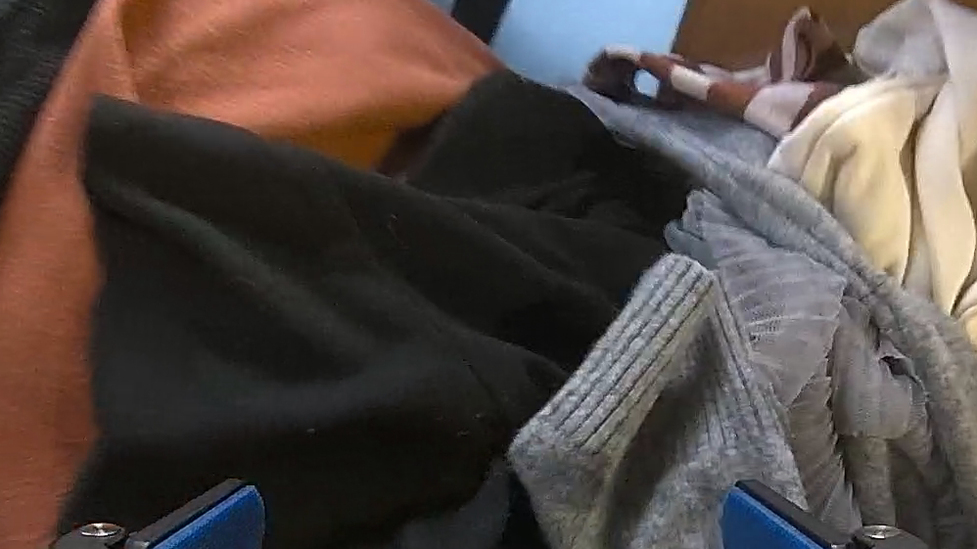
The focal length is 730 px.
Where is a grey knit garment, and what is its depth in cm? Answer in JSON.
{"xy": [631, 458], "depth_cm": 18.7}
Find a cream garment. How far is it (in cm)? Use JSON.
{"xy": [963, 166], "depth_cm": 22.0}
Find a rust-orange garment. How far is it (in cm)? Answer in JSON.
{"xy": [321, 56], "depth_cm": 24.4}
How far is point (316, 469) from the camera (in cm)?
16.9
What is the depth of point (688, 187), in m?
0.244
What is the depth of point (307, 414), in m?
0.168
